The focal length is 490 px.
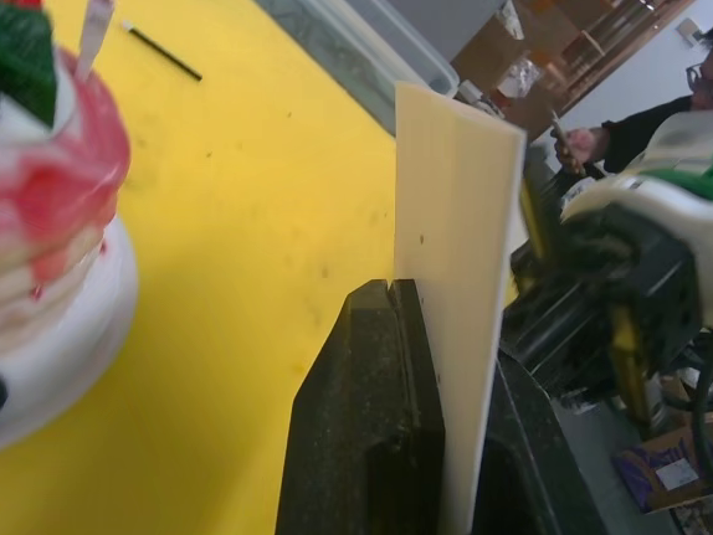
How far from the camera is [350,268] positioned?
271mm

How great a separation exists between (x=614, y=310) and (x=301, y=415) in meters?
0.119

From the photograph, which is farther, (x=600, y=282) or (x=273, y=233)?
(x=273, y=233)

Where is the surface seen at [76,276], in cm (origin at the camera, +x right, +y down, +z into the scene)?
(-8.0, 0.2, 14.0)

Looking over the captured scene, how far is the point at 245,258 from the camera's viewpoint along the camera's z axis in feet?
0.746

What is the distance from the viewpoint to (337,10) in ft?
1.722

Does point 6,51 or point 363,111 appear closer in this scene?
point 6,51

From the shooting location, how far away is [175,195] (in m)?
0.223

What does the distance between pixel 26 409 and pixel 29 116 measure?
0.075 meters

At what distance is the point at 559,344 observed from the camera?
5.86 inches

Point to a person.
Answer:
(709,72)

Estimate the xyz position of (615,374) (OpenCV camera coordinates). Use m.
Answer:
(0.088, 0.036, 0.164)

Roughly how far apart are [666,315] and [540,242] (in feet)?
0.141

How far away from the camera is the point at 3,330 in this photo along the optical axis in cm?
12.5

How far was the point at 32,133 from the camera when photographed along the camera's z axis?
0.352 feet

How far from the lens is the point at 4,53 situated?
0.335 ft

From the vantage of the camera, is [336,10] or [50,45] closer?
[50,45]

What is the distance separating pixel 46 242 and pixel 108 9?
0.055 meters
